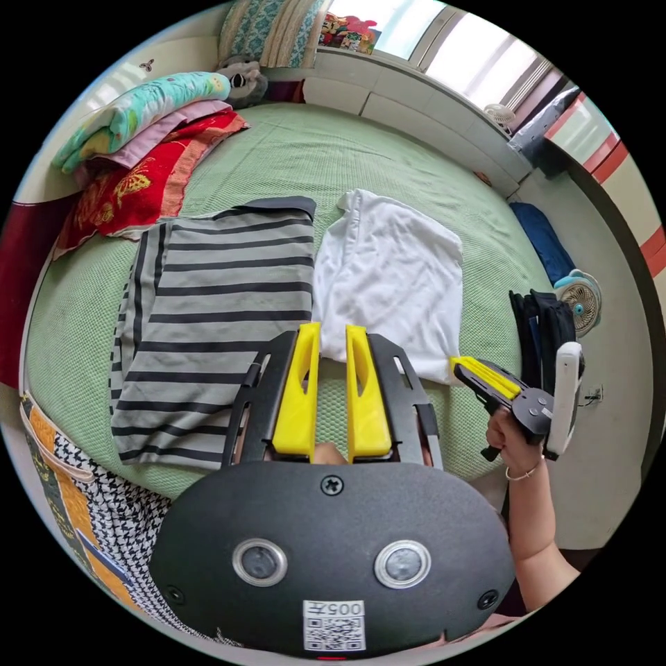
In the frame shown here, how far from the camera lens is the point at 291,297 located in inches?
9.03

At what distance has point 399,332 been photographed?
0.291m

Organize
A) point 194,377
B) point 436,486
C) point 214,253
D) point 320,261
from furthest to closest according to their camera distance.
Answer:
1. point 320,261
2. point 214,253
3. point 194,377
4. point 436,486

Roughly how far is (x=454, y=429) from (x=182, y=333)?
1.444 ft

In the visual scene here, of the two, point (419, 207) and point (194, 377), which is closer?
point (194, 377)

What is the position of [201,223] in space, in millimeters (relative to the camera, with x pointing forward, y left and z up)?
(234, 210, 179)

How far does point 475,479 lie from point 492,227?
88.7 cm

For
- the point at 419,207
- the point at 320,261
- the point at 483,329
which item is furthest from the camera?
the point at 419,207

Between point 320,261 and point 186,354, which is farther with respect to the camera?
point 320,261

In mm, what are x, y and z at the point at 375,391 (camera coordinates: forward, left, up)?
(82, -18, -24)

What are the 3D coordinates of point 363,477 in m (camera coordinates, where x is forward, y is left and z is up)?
(0.049, -0.009, -0.042)

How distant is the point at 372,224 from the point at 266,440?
382mm

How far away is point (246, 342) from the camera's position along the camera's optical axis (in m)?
0.208

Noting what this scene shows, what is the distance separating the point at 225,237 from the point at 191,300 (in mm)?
106

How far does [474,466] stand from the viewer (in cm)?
27.8

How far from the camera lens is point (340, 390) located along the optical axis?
10.02 inches

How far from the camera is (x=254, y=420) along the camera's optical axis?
0.069m

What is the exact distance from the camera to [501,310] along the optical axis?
39.7 centimetres

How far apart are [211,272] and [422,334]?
0.325m

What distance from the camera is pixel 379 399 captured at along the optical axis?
7.9cm

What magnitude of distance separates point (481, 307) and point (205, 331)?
21.00 inches

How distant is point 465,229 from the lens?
1.555 feet

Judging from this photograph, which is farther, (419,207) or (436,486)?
(419,207)
